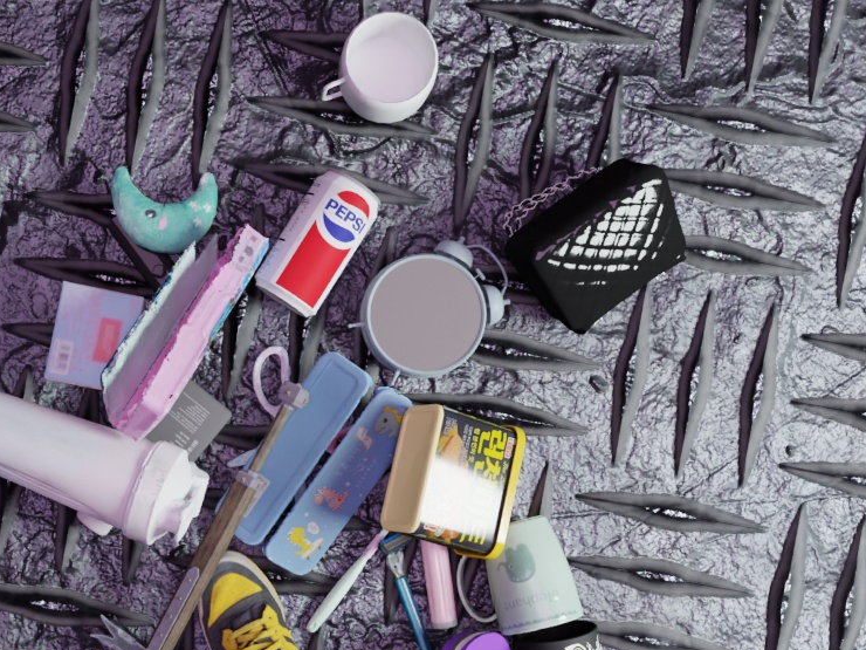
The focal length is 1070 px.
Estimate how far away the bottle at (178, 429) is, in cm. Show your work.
Edge pixels: (213, 396), (98, 534)
True size ~ 17.7 cm
Size in the image = sqrt((213 - 98)**2 + (534 - 396)**2) = 180 px
Distance from the camera = focal length * true size / size in the image = 1070 * 17.7 / 180 = 105.2 cm
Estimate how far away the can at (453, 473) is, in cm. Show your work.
Edge pixels: (469, 415), (438, 543)
True size ~ 12.6 cm
Size in the image = sqrt((469 - 438)**2 + (543 - 415)**2) = 132 px
Distance from the camera = focal length * true size / size in the image = 1070 * 12.6 / 132 = 102.1 cm
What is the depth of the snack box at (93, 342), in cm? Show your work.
Edge pixels: (104, 289), (83, 386)
True size ~ 9.6 cm
Size in the image = sqrt((104 - 83)**2 + (386 - 289)**2) = 99 px
Distance from the camera = focal length * true size / size in the image = 1070 * 9.6 / 99 = 103.8 cm
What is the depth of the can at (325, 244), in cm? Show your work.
Edge pixels: (357, 179), (280, 302)
True size ~ 14.1 cm
Size in the image = sqrt((357 - 280)**2 + (302 - 179)**2) = 145 px
Distance from the camera = focal length * true size / size in the image = 1070 * 14.1 / 145 = 104.0 cm
